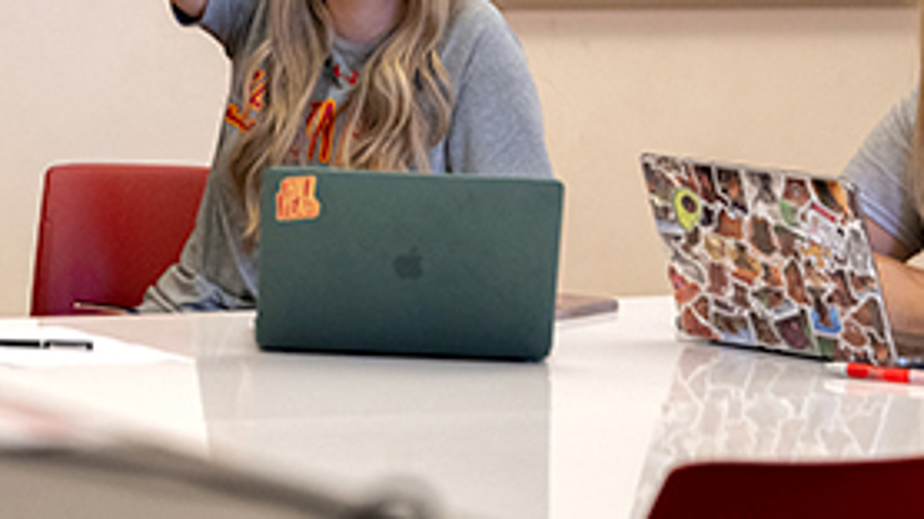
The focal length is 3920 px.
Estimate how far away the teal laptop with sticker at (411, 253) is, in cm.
413.9
